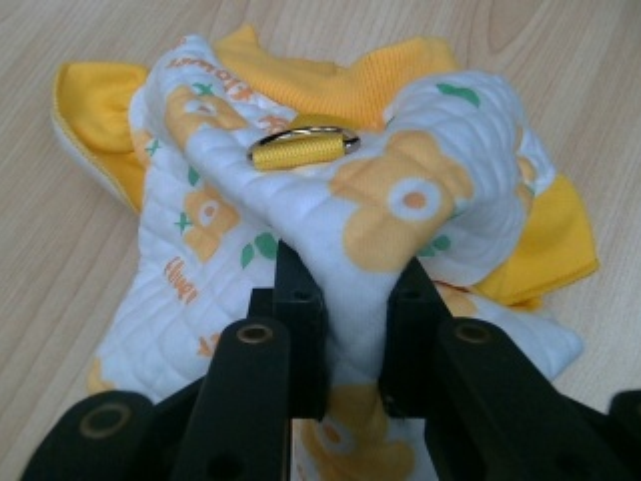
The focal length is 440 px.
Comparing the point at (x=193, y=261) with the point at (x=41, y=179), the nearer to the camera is the point at (x=193, y=261).
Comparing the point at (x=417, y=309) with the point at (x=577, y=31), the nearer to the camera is the point at (x=417, y=309).
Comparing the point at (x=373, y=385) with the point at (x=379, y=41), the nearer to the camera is the point at (x=373, y=385).
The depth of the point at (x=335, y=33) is two hundred eight millimetres.
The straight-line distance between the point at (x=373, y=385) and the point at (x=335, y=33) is one hundred seventy-seven millimetres.
